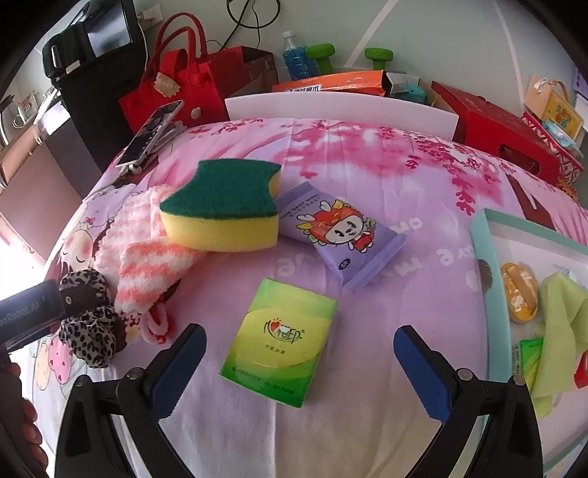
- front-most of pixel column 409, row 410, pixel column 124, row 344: Pixel column 409, row 410.
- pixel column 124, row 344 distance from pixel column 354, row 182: 25.1 centimetres.
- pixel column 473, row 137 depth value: 28.2 centimetres.
